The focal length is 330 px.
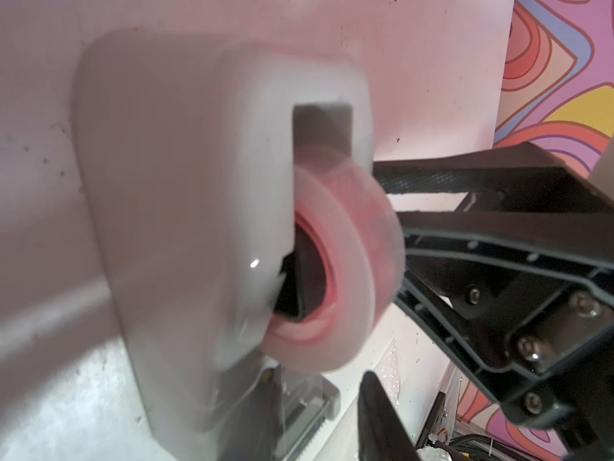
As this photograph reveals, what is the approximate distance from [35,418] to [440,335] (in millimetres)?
112

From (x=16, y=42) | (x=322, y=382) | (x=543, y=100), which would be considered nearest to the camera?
(x=16, y=42)

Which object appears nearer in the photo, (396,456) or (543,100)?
(396,456)

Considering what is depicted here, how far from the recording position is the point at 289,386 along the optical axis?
10.8 centimetres

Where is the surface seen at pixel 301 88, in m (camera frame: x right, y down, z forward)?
(-0.001, -0.025, 0.061)

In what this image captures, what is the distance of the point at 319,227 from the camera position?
6.9cm

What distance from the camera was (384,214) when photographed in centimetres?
7.6

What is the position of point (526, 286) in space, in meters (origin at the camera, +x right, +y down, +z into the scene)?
(0.069, 0.016, 0.103)

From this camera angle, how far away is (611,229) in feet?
0.30

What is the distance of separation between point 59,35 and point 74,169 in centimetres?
2.6

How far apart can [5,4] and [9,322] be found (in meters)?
0.06

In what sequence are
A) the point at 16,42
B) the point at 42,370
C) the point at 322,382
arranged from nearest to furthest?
the point at 16,42, the point at 42,370, the point at 322,382

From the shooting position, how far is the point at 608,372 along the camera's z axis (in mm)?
96

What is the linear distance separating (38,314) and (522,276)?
0.433 feet

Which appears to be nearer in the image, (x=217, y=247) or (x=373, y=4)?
(x=217, y=247)

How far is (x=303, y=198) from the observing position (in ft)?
0.22

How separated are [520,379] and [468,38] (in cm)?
31.2

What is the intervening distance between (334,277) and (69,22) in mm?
75

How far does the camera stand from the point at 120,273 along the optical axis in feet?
0.28

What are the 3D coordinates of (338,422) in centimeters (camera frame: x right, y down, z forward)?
(2.2, 12.1, 23.5)

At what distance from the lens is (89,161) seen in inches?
2.91

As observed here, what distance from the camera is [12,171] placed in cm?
6.7
